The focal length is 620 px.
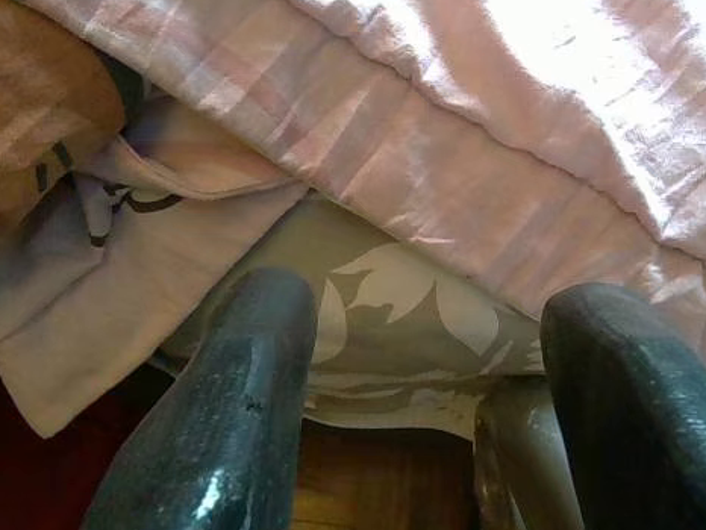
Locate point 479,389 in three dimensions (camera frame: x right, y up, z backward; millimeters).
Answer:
(64, -64, -309)

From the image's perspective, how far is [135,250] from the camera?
246 millimetres

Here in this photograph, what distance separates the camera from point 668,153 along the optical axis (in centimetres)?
22.8

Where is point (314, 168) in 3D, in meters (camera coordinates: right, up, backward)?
(-0.014, 0.035, -0.231)

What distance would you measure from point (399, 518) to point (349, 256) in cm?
43.3

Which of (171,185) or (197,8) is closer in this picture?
(197,8)

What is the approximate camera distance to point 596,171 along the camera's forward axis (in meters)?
0.224

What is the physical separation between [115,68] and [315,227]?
0.091 meters

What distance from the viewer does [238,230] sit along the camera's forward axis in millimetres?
244

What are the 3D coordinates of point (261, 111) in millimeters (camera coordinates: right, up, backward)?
(-32, 54, -218)

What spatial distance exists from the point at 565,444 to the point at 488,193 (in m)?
0.151

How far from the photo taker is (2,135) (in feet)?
0.639

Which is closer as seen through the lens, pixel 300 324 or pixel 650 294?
pixel 300 324

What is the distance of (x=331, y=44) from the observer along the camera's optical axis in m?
0.217

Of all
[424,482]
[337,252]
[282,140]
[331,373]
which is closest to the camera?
[282,140]

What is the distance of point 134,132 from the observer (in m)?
0.229

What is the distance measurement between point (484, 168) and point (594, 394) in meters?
0.161

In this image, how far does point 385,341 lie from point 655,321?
0.201m

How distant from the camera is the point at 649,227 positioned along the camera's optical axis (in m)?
0.226

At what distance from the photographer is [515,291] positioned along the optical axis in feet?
0.798

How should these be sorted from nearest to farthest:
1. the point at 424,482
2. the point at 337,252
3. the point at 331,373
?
1. the point at 337,252
2. the point at 331,373
3. the point at 424,482

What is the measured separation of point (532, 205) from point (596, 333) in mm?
160

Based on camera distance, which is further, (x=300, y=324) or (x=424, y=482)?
(x=424, y=482)
